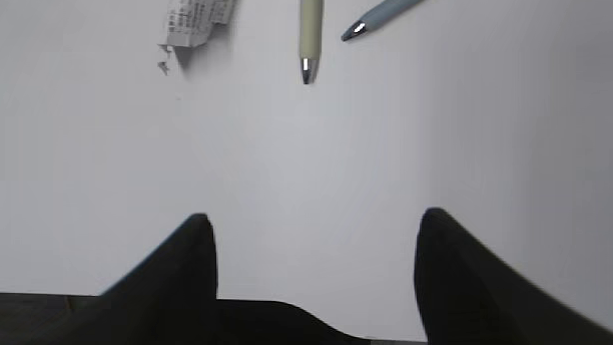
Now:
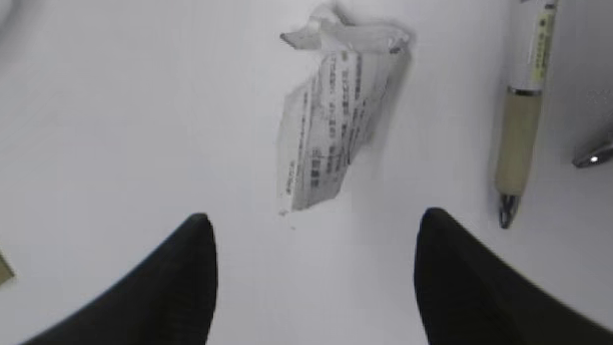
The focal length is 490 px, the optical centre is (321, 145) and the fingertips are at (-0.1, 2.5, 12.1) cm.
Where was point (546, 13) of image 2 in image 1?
out of view
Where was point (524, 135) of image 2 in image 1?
[308, 19]
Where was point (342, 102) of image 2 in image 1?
out of view
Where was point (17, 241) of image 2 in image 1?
out of view
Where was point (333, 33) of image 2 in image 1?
out of view
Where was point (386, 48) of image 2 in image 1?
out of view
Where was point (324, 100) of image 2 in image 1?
out of view
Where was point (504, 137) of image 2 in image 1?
[299, 22]
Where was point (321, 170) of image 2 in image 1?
[175, 22]
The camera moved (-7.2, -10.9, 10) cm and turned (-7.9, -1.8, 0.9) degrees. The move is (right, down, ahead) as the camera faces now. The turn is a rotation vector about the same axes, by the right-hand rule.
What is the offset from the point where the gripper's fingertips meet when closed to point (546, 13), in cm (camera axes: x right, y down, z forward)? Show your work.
In image 1: out of view, so can't triangulate
Estimated depth ≈ 16.3 cm
Right of the camera = (x - centre x) * depth / focal length = (546 - 321) * 16.3 / 490 = 7.5 cm
Down from the camera = (y - centre y) * depth / focal length = (13 - 145) * 16.3 / 490 = -4.4 cm
Offset = (right, down, depth) - fingertips = (7.5, -4.4, 16.3) - (-0.1, 2.5, 12.1) = (7.6, -6.9, 4.2) cm
Between the fingers? no
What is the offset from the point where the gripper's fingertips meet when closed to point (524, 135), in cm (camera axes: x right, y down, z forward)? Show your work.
In image 1: (308, 19)
Lens distortion: small
With the camera's turn undone = (308, 19) rotated by (7.9, 1.8, -0.9) degrees = (321, -56)
Disparity in x = 321 - 524 = -203 px
Pixels from centre = 321 - 321 = 0 px
Depth = (focal length * move right - pixels from centre * move ahead) / disparity = (490 * (-7.2) - 0 * 10) / (-203) = (-3528 - 0) / (-203) = -3528 / (-203) = 17.4 cm
Right of the camera = (x - centre x) * depth / focal length = (524 - 321) * 17.4 / 490 = 7.2 cm
Down from the camera = (y - centre y) * depth / focal length = (135 - 145) * 17.4 / 490 = -0.4 cm
Offset = (right, down, depth) - fingertips = (7.2, -0.4, 17.4) - (-0.1, 2.5, 12.1) = (7.3, -2.9, 5.3) cm
Between the fingers? no
